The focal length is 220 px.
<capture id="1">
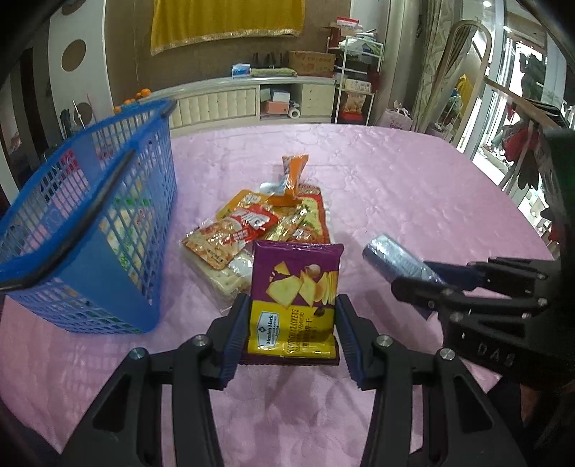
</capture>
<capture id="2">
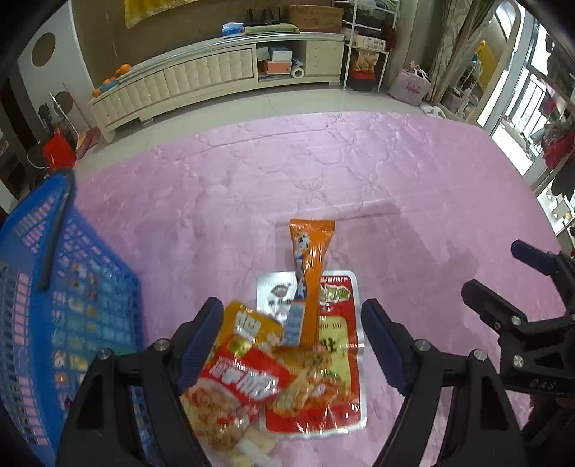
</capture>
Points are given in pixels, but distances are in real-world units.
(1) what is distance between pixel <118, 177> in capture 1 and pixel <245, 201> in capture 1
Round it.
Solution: ~17 cm.
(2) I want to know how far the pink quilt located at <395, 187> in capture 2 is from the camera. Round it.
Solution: ~24 cm.
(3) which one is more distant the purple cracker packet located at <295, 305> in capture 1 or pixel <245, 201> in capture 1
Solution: Pixel <245, 201> in capture 1.
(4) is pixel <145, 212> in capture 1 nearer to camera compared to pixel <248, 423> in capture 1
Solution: No.
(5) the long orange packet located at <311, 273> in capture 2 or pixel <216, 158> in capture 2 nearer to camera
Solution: The long orange packet located at <311, 273> in capture 2.
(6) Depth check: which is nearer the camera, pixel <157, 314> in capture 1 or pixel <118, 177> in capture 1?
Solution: Pixel <118, 177> in capture 1.
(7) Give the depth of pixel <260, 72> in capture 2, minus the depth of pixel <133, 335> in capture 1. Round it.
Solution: 97 cm.
